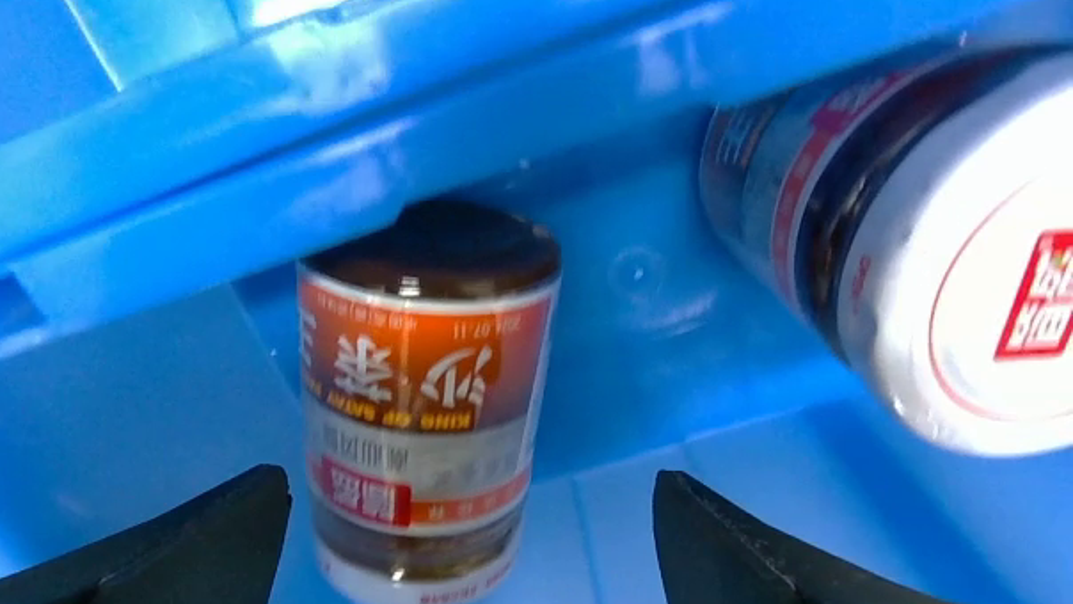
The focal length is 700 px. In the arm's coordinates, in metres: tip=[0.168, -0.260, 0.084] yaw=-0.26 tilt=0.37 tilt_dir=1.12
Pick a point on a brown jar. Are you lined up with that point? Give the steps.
Brown jar: pixel (427, 311)
Where the gripper would land: (465, 463)
Offset right in the image ≈ -0.007 m
Offset up in the image ≈ 0.037 m
Image right, in the arm's axes = (cos(yaw), sin(yaw)) = (cos(-0.26), sin(-0.26)) = (0.966, -0.257)
Image up, in the arm's axes = (-sin(yaw), cos(yaw)) = (0.257, 0.966)
Move = offset right * image right + offset up * image up = -0.007 * (0.966, -0.257) + 0.037 * (0.257, 0.966) = (0.003, 0.038) m
New position = tip + move = (0.168, -0.260) + (0.003, 0.038) = (0.171, -0.222) m
Length of the move = sqrt(0.003^2 + 0.038^2) = 0.038 m
Lined up (within 0.02 m)? 0.038 >= 0.02, so no
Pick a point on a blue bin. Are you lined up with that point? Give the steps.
Blue bin: pixel (143, 160)
Where the gripper would land: (465, 463)
Offset right in the image ≈ -0.035 m
Offset up in the image ≈ 0.076 m
Image right, in the arm's axes = (cos(yaw), sin(yaw)) = (cos(-0.26), sin(-0.26)) = (0.966, -0.257)
Image up, in the arm's axes = (-sin(yaw), cos(yaw)) = (0.257, 0.966)
Move = offset right * image right + offset up * image up = -0.035 * (0.966, -0.257) + 0.076 * (0.257, 0.966) = (-0.014, 0.082) m
New position = tip + move = (0.168, -0.260) + (-0.014, 0.082) = (0.154, -0.178) m
Length of the move = sqrt((-0.014)^2 + 0.082^2) = 0.083 m
Lined up (within 0.02 m)? 0.083 >= 0.02, so no
